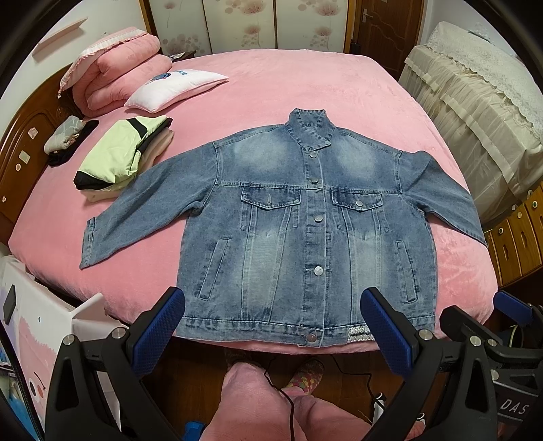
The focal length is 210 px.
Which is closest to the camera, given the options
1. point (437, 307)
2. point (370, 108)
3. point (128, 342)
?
point (128, 342)

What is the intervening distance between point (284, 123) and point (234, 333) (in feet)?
1.911

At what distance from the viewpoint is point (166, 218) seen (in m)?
0.421

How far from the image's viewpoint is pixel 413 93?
119.5 centimetres

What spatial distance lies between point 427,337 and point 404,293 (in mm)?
347

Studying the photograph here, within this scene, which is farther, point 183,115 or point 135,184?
point 183,115

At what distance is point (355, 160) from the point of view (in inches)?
19.67

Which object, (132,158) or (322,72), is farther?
(322,72)

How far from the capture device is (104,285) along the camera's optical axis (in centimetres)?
37.0

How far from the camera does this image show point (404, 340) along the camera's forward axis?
64 mm

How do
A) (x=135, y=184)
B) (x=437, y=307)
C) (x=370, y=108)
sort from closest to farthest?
1. (x=437, y=307)
2. (x=135, y=184)
3. (x=370, y=108)

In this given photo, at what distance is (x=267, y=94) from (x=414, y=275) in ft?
2.586

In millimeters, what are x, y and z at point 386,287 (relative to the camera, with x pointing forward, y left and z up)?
(345, -220, -108)

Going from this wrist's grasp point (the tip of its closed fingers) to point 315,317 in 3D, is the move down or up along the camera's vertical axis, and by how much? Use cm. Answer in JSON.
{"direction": "down", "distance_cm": 11.4}

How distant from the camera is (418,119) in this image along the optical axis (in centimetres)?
60.0

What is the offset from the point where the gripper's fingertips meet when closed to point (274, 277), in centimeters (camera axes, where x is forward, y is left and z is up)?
(23.1, -0.6, -4.7)

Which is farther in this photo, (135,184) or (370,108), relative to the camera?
(370,108)

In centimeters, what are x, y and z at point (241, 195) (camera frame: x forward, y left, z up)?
(45.1, 6.5, 7.8)

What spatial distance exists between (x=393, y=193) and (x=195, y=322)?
0.508 meters

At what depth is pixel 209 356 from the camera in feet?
2.665

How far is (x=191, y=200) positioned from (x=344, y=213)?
32.9 centimetres

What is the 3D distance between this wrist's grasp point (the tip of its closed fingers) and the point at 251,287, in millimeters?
233

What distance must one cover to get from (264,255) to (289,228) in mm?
72

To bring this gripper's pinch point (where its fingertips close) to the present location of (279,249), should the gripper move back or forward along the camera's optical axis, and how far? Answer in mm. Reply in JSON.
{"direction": "forward", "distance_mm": 249}

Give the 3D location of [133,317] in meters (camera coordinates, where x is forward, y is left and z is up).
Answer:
(0.348, 0.294, -0.184)

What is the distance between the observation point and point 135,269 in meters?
0.385

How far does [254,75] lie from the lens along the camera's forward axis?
83.4 cm
